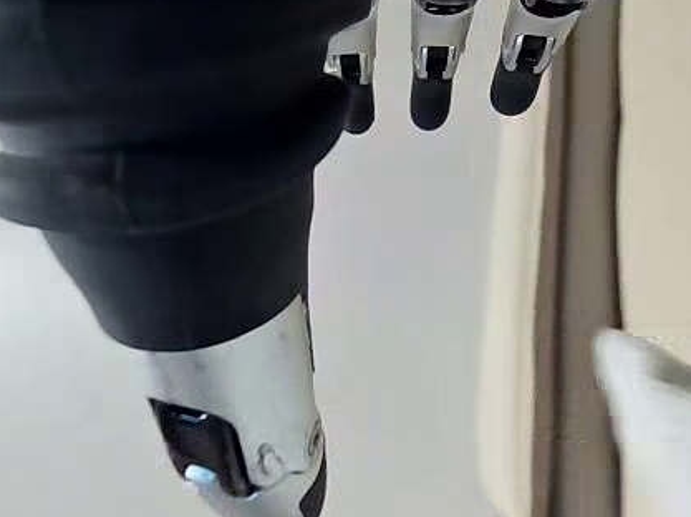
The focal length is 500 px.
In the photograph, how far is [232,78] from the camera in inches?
2.11

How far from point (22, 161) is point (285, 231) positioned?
33 mm

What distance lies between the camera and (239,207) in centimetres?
6.4

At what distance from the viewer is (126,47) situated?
48 mm

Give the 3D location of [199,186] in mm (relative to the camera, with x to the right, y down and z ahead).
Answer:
(-18, -9, 60)

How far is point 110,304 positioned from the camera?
0.069 m

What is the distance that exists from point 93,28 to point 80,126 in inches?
0.45

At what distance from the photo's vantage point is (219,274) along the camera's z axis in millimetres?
68

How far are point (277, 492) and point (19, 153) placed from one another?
0.217 feet

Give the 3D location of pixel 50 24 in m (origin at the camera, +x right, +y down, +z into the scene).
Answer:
(-0.028, -0.022, 0.047)

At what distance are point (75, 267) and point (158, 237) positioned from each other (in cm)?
1.4

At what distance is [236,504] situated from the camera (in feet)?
0.291

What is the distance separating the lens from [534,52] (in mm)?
145

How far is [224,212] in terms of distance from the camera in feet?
0.208

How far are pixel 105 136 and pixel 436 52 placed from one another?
0.125m

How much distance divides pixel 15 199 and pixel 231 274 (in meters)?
0.027

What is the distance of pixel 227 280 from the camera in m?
0.069

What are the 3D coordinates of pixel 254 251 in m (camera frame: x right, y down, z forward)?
(-0.012, -0.001, 0.069)
